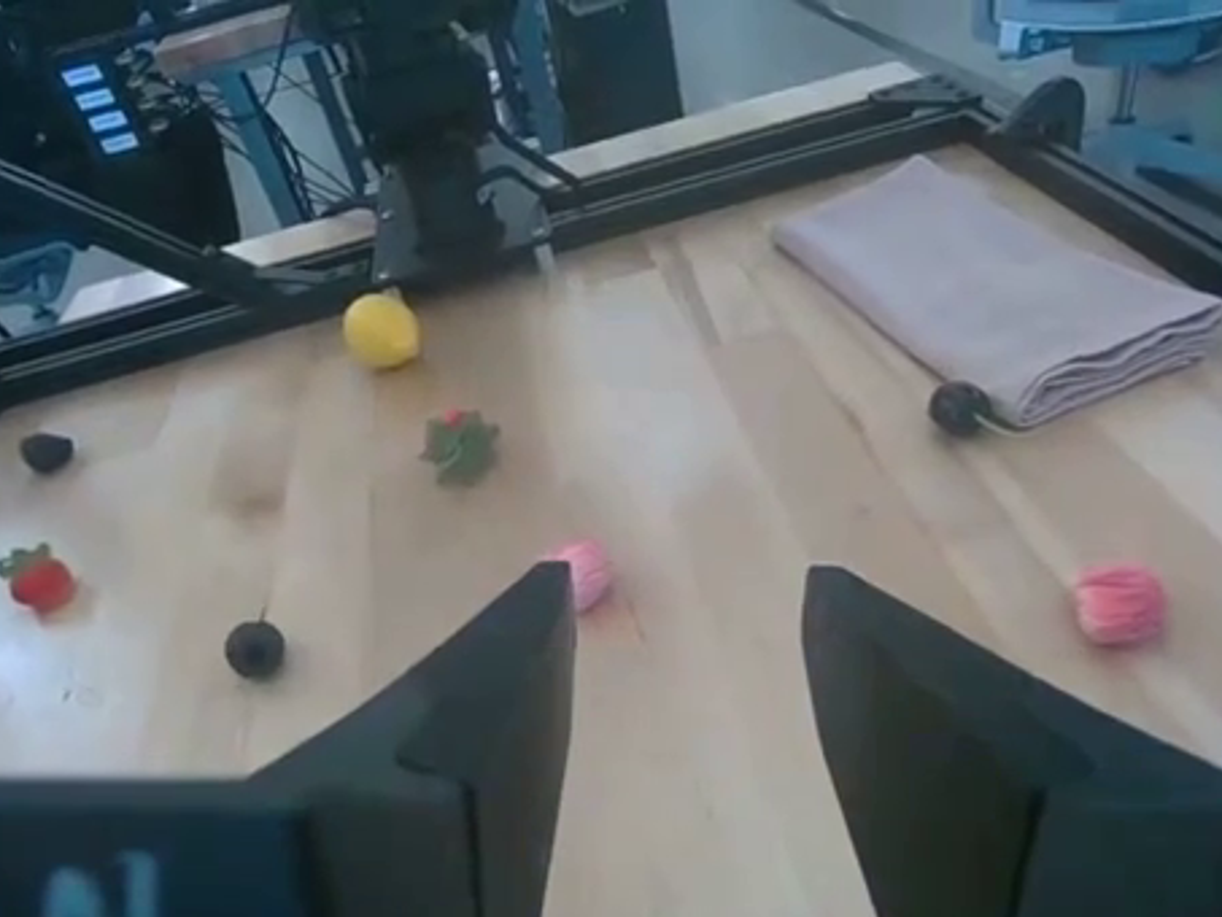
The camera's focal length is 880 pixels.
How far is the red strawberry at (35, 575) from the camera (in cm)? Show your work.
Physical size ≈ 3.6 cm
Opposite edges: (17, 548), (57, 609)
Size in the image = √((57 − 17)² + (609 − 548)²) = 73 px
Depth = focal length × physical size / size in the image = 880 × 3.6 / 73 = 43.4 cm
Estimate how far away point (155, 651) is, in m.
0.40
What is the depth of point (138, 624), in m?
0.41
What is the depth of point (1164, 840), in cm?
4.7
